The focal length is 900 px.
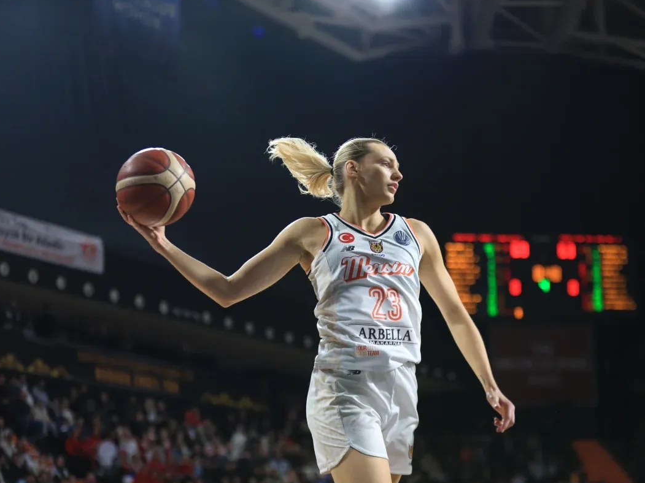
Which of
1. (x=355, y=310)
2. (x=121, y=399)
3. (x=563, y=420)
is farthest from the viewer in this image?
(x=563, y=420)

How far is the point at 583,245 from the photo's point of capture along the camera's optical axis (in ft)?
51.0

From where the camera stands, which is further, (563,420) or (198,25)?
(563,420)

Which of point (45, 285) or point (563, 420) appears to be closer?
point (45, 285)

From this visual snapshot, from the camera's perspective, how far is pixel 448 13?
16.6 m

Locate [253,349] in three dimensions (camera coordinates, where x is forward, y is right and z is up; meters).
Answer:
(18.95, -1.44, -2.26)

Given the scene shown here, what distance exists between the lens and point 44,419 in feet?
38.3

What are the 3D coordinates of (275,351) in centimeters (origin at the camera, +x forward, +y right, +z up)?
(1944, -101, -237)

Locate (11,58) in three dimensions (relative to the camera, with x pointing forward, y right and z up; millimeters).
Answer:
(12559, -4295, 2529)

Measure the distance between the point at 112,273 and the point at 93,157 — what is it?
5.94 feet

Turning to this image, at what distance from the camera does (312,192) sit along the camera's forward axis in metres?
4.30

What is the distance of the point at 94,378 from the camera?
566 inches

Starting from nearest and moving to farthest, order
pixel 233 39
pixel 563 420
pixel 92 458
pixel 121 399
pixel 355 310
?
pixel 355 310, pixel 92 458, pixel 121 399, pixel 233 39, pixel 563 420

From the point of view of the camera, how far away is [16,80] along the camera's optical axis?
1261cm

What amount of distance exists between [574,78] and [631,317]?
6.19m

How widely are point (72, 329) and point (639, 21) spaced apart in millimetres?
11965

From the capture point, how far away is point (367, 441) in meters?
3.44

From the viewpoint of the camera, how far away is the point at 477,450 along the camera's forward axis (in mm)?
19737

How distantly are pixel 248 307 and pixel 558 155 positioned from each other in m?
7.63

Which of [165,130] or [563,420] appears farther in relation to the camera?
[563,420]

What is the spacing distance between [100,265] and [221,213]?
4.32m

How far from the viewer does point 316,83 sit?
62.3ft

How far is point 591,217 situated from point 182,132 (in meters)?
9.01
